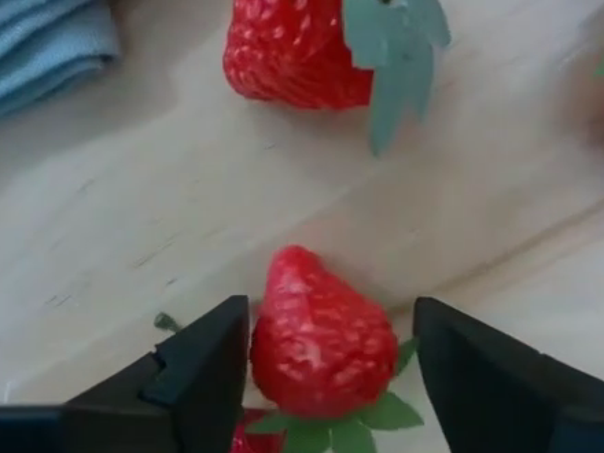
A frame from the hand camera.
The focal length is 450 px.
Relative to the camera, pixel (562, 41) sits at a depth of 0.089 m.
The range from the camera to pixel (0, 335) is 0.116 m.
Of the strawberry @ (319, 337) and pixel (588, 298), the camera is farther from pixel (588, 298).
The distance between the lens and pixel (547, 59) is 0.090 m.
